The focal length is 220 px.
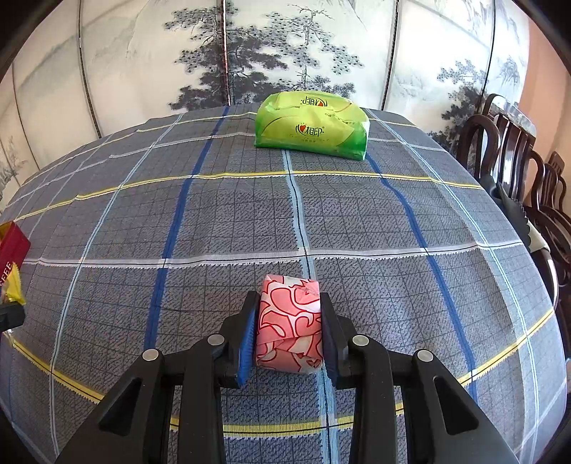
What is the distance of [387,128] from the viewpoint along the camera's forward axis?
0.33 m

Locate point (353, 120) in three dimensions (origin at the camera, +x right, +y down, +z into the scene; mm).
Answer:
(77, -139, 214)

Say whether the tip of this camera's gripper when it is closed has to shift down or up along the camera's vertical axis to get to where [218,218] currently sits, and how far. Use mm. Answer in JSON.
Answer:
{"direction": "up", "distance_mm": 56}

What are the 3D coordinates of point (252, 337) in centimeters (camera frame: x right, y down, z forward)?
(-1.5, 4.2, 8.9)

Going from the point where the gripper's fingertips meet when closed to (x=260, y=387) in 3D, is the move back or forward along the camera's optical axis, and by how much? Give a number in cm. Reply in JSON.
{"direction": "back", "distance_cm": 3.4}

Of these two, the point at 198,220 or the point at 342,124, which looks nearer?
the point at 198,220

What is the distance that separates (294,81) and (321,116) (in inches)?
15.81

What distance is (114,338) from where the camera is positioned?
102 millimetres

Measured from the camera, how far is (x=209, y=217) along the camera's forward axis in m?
0.17

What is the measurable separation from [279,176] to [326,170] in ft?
0.17

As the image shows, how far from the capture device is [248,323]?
8.8 centimetres

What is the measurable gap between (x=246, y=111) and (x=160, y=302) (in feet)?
1.21

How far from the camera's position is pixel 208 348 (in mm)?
71

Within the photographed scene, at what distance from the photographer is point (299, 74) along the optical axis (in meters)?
0.47

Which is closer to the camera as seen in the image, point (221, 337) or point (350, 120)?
point (221, 337)

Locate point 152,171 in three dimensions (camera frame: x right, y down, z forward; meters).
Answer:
(-0.165, -0.087, 0.224)

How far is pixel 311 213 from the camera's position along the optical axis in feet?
0.58

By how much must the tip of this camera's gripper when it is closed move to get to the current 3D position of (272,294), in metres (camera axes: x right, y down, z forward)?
(-0.008, -0.011, -0.024)

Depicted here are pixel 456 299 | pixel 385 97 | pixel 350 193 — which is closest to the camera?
pixel 456 299

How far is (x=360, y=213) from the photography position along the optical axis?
17.9cm

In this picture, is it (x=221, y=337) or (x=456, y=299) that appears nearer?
(x=221, y=337)

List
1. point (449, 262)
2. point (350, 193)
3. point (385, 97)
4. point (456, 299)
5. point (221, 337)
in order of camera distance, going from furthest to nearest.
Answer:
point (385, 97) > point (350, 193) > point (449, 262) > point (456, 299) > point (221, 337)

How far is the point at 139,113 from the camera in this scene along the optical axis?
47.2cm

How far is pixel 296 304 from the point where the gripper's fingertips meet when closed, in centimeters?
2.8

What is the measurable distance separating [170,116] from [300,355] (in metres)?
0.51

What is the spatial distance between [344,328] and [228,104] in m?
0.61

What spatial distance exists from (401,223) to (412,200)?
4.6 cm
